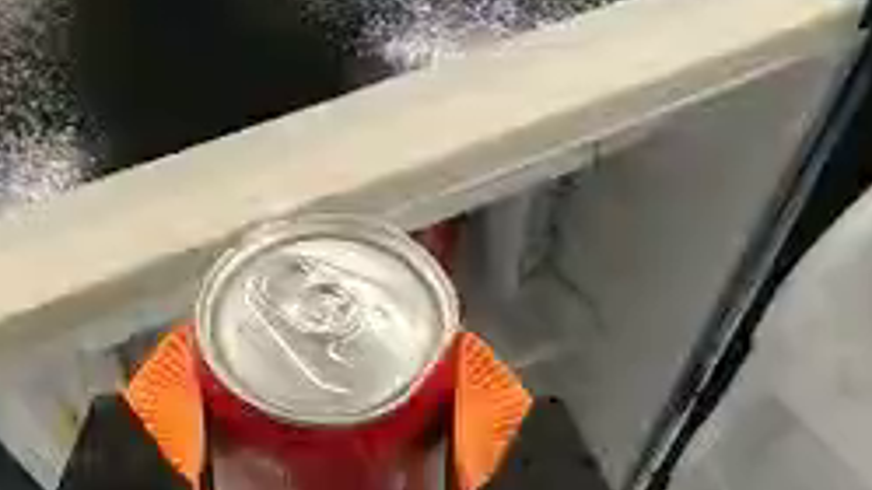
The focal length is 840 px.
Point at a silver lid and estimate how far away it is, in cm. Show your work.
Position in the image: (323, 316)
Endpoints: (197, 320), (457, 320)
Size in the image = 457 - 197 = 260 px
Actual size: about 5.2 cm
Distance from the camera = focal length * actual size / size in the image = 840 * 5.2 / 260 = 16.8 cm
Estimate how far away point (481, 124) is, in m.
0.336
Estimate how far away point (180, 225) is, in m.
0.315
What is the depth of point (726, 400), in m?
0.492
